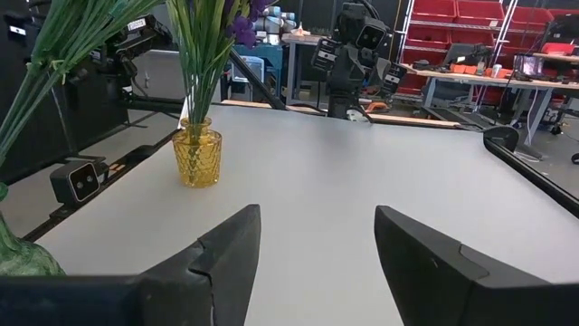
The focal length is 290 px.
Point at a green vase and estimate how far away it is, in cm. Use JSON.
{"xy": [27, 261], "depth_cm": 20.0}
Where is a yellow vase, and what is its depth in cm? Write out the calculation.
Location: (195, 140)
Edge pixels: (196, 124), (196, 187)
Apparent size = 187 - 124 = 63 px
True size ~ 9.8 cm
Depth = focal length * true size / apparent size = 290 * 9.8 / 63 = 45.1 cm
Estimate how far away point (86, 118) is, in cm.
260.8
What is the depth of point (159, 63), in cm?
400.4
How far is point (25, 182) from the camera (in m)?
1.99
